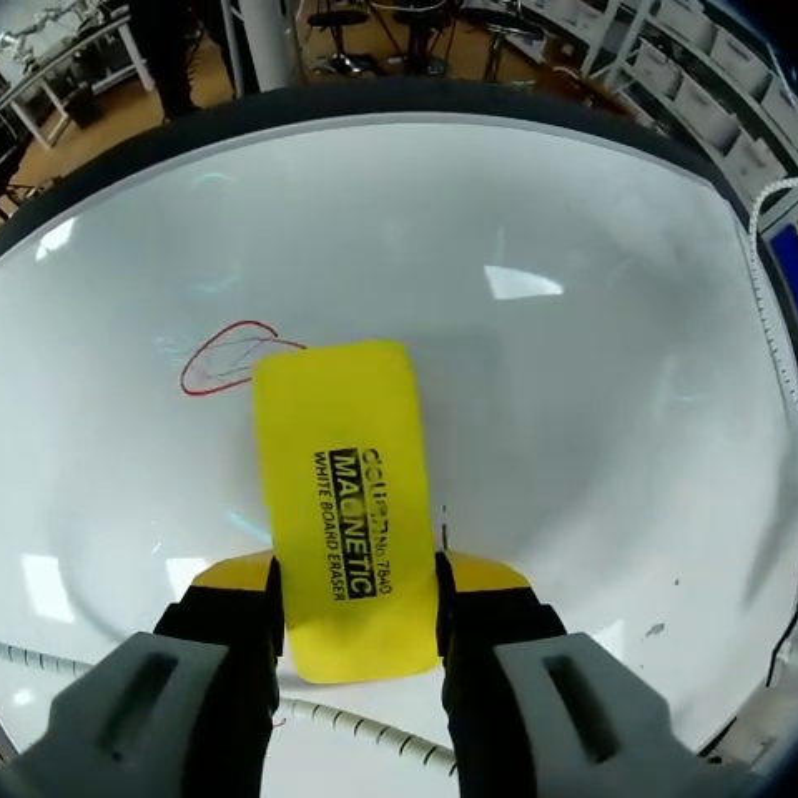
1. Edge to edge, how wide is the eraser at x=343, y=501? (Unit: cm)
About 4.5 cm.
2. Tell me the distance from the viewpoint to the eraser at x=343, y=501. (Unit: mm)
About 95 mm.
